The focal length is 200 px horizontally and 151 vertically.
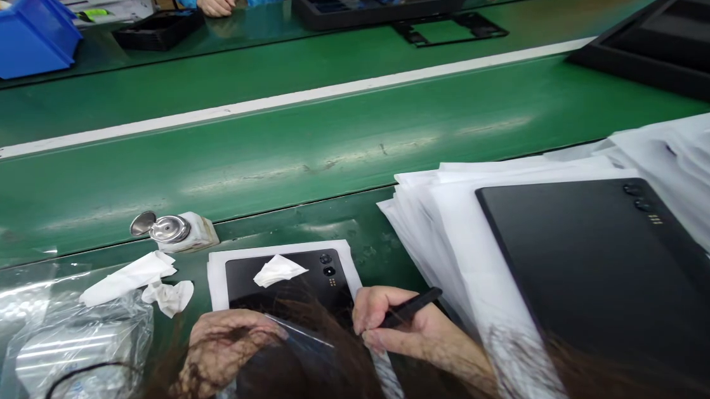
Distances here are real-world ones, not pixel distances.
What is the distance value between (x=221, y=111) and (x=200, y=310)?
48.2cm

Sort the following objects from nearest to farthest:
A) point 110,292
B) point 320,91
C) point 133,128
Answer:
point 110,292 < point 133,128 < point 320,91

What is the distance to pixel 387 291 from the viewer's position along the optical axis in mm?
237

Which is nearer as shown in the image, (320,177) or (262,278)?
(262,278)

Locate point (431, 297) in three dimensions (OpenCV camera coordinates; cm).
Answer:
(6.4, 12.1, 23.8)

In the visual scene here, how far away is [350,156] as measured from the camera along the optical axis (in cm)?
40.1

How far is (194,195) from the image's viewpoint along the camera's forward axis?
0.893ft

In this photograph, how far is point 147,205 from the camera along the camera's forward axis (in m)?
0.240

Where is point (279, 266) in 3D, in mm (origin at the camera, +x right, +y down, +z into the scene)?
(-94, 119, 258)

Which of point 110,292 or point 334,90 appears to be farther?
point 334,90

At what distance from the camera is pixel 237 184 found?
0.306m

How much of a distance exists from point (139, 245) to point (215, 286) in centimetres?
14.5

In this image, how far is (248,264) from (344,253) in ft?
0.444

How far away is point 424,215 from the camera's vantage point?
319 mm

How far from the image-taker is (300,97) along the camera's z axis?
1.403 ft

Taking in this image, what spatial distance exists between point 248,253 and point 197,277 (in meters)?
0.090

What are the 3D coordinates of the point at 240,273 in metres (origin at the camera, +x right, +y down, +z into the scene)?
(-0.143, 0.134, 0.238)

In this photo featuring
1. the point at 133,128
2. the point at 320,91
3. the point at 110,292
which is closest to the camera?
the point at 110,292

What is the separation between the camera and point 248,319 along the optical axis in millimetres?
184

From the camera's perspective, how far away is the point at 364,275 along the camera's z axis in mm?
321

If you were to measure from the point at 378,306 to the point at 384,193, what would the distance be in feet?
0.719

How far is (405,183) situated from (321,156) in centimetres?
15.2

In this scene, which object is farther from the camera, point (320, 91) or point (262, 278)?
point (320, 91)
